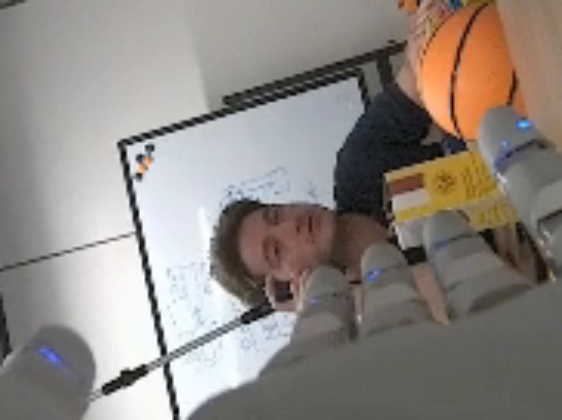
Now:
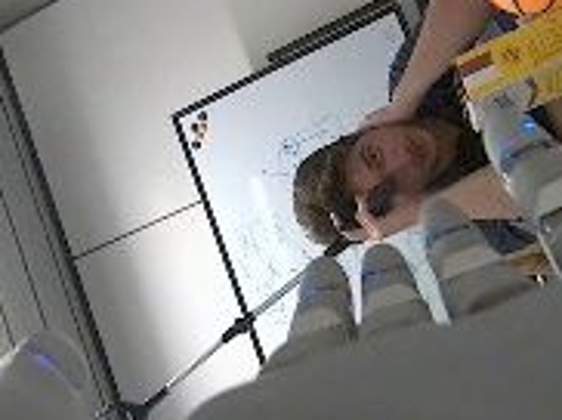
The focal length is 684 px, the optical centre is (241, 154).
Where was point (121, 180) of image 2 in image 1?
[60, 197]
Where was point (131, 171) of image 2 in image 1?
[71, 189]
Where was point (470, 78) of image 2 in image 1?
[399, 199]
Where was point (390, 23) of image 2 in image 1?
[351, 86]
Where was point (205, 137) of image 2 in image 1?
[149, 169]
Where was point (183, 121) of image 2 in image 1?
[130, 150]
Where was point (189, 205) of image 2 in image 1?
[124, 235]
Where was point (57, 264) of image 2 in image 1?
out of view
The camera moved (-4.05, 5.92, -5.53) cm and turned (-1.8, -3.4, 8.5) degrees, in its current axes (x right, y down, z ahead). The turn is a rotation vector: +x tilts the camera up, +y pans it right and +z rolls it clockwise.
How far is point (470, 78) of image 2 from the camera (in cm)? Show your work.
In image 1: (399, 199)
Lens distortion: small, but non-square pixels can throw off triangulation
Depth ~ 64.5 cm
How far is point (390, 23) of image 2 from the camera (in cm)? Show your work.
In image 1: (351, 86)
Lens distortion: small, but non-square pixels can throw off triangulation
Depth ~ 195.7 cm
